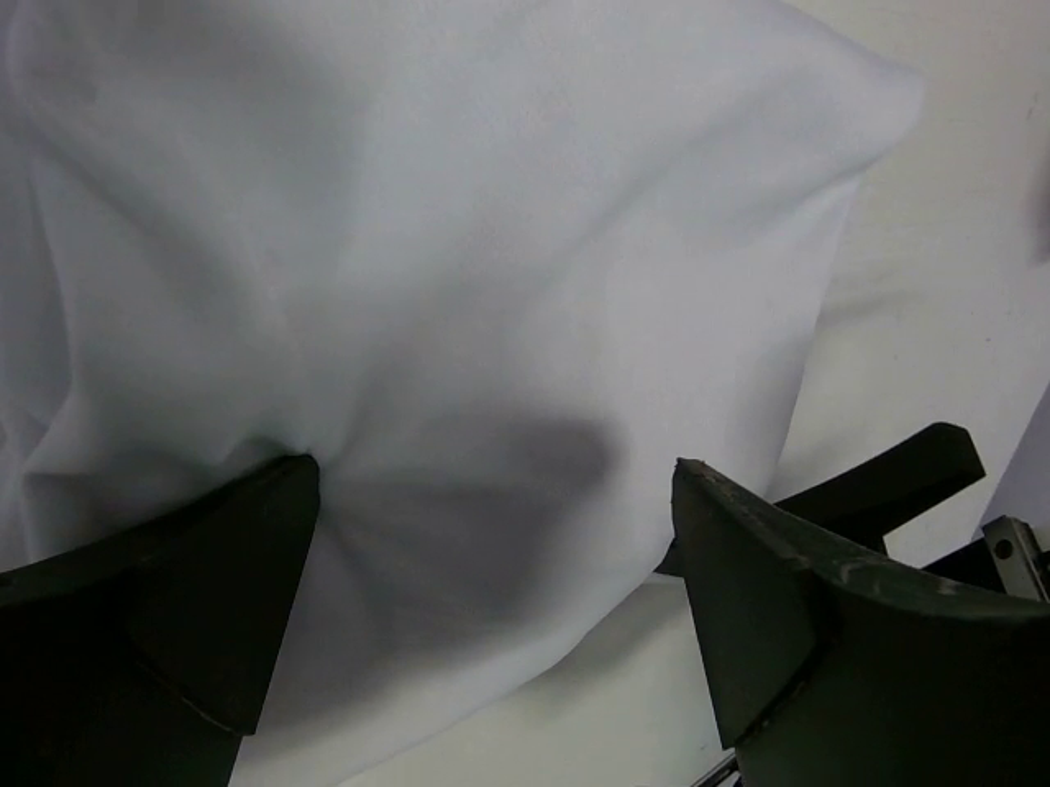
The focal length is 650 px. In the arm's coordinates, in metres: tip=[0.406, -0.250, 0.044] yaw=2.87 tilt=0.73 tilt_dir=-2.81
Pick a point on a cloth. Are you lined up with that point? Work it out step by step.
Cloth: pixel (489, 254)
Spot straight below the gripper: (456, 444)
Offset right in the image: about 0.011 m
Offset up in the image: about 0.046 m
Image right, in the arm's axes = (cos(yaw), sin(yaw)) = (cos(2.87), sin(2.87)) = (-0.963, 0.268)
Image up, in the arm's axes = (-sin(yaw), cos(yaw)) = (-0.268, -0.963)
Move = offset right * image right + offset up * image up = 0.011 * (-0.963, 0.268) + 0.046 * (-0.268, -0.963) = (-0.023, -0.041) m
Goal = tip + move = (0.406, -0.250) + (-0.023, -0.041) = (0.383, -0.291) m
Distance to move = sqrt((-0.023)^2 + (-0.041)^2) = 0.047 m
Lined up (within 0.02 m)? 0.047 >= 0.02, so no
